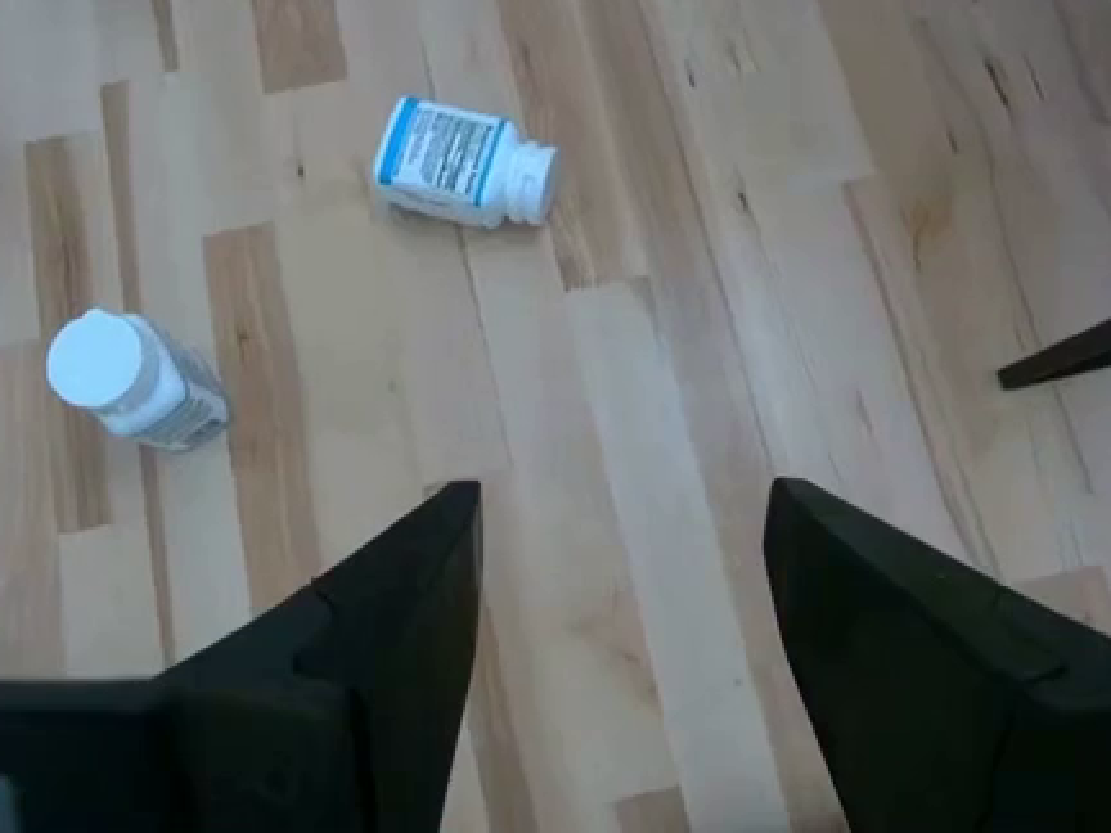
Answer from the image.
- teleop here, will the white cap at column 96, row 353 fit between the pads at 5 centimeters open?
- yes
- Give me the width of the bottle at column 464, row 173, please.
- Looks like 5.2 centimeters.
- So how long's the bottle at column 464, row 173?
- close to 8.6 centimeters
